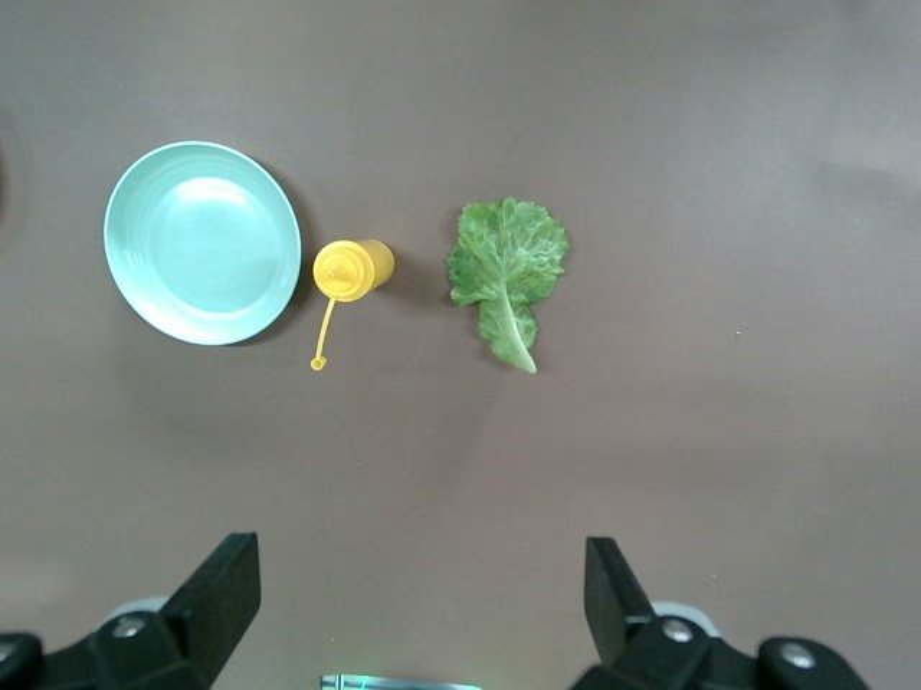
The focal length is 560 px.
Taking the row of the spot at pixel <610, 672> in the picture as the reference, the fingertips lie above it.
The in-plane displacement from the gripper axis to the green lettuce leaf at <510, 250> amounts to 60 millimeters to the right and 109 millimeters up.
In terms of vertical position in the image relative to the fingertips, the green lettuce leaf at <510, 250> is further up.
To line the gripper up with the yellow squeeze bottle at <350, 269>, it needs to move 72 millimeters to the left.
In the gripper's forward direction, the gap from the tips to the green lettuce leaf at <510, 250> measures 399 millimeters.
